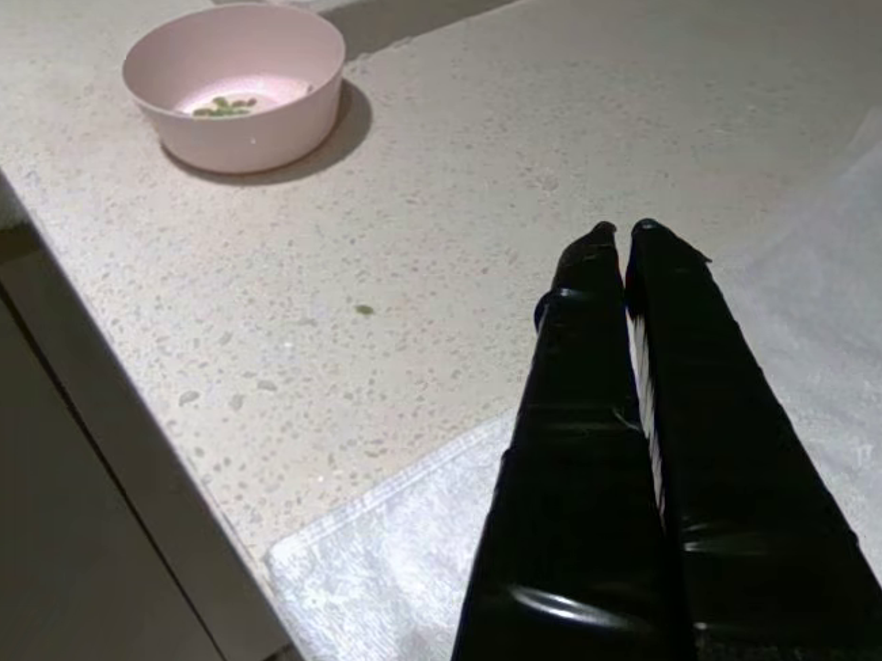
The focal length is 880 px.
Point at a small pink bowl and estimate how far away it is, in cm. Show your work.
Location: (231, 75)
Opposite edges: (128, 88), (339, 88)
Apparent size = 339 - 128 = 211 px
Physical size ≈ 11.9 cm
Distance from the camera = focal length · physical size / apparent size = 880 · 11.9 / 211 = 49.6 cm
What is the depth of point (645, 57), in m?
0.582
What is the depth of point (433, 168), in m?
0.491
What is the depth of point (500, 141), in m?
0.512
